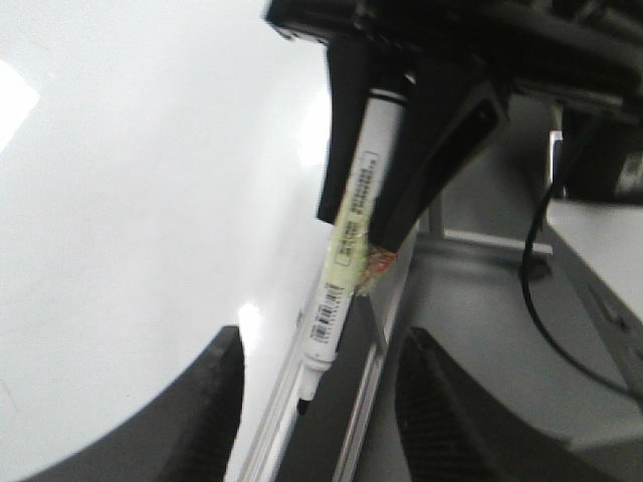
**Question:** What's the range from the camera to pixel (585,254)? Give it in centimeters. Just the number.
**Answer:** 41.1

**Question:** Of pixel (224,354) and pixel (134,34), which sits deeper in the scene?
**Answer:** pixel (134,34)

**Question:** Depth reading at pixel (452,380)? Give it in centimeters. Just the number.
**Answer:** 8.8

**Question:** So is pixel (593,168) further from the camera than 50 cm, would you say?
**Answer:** No

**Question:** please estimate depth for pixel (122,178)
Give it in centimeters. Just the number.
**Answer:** 30.1

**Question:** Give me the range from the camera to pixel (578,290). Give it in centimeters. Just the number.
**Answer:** 44.9

